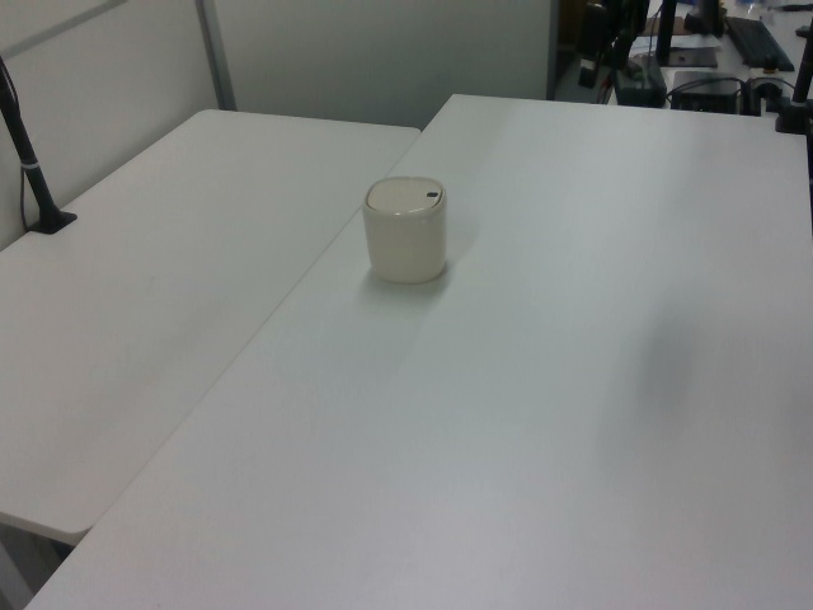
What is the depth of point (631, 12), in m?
0.966
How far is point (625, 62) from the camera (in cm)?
103.7
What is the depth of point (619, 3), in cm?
93.4
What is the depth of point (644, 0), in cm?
99.9
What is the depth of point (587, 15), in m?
0.923
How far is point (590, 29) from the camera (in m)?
0.927
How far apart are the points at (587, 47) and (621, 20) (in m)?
0.056
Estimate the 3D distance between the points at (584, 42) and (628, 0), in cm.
7.6
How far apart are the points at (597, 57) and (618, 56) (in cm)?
10.3
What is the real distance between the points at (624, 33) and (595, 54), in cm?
11.7
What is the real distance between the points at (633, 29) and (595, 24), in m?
0.093
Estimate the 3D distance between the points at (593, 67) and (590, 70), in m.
0.006
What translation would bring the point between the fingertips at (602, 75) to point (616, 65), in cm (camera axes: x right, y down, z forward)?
2.6, -2.2, 2.7
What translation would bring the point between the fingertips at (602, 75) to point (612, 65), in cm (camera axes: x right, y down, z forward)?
2.1, -2.3, 3.0
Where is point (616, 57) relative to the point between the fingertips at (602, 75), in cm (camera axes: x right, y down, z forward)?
2.4, -3.0, 2.2
